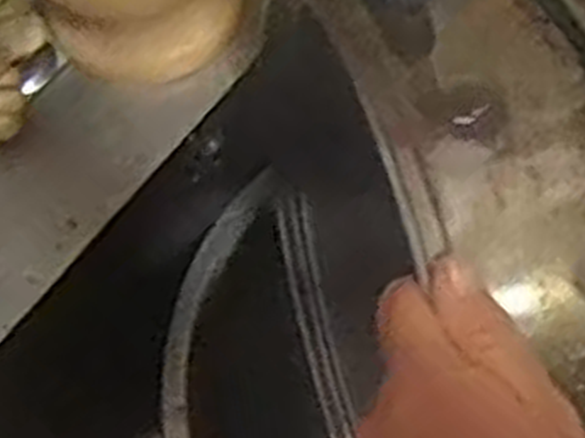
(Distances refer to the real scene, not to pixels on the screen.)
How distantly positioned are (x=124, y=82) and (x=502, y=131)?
0.233m

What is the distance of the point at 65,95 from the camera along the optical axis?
0.552 metres

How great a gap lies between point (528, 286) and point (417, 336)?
0.149 feet

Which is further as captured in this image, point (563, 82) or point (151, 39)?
point (151, 39)

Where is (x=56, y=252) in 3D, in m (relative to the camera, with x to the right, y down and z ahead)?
(-0.105, 0.015, 0.508)

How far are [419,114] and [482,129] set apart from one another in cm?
2.1

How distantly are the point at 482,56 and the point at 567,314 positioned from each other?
93mm

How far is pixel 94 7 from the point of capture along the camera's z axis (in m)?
0.494

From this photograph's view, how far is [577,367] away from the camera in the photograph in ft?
1.161

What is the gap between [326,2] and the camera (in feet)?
1.277

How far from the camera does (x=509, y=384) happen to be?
32.5 cm

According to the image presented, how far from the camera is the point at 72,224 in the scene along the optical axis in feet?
1.696

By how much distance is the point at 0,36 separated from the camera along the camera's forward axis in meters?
0.537

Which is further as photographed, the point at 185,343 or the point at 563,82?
the point at 185,343

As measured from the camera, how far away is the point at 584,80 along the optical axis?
0.381 m

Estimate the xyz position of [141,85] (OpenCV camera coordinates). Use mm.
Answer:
(-72, -63, 544)

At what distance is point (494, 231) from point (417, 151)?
0.115 feet

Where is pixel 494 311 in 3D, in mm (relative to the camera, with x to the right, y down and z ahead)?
(60, 28, 335)

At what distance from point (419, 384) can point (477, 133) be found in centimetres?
8.9

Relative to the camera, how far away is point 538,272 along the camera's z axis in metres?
0.356
